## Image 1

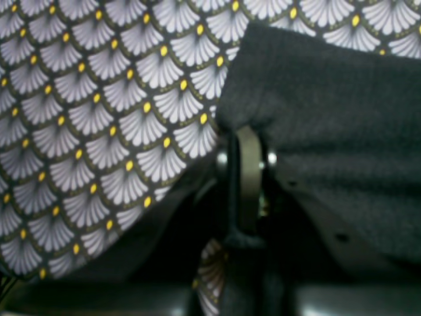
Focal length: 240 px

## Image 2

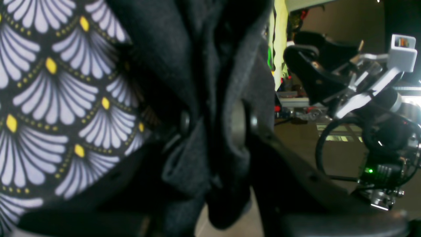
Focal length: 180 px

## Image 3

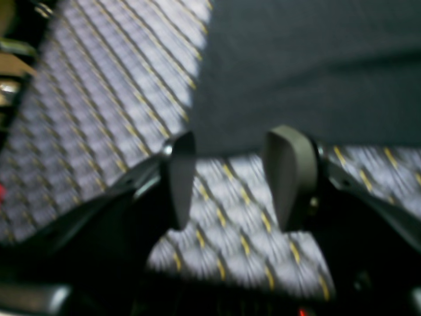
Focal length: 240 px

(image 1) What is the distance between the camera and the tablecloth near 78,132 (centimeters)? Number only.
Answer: 17.5
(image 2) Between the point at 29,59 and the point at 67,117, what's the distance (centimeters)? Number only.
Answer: 2.4
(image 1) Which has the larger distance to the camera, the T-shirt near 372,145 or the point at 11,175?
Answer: point at 11,175
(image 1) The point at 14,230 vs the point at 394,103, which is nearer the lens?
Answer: point at 394,103
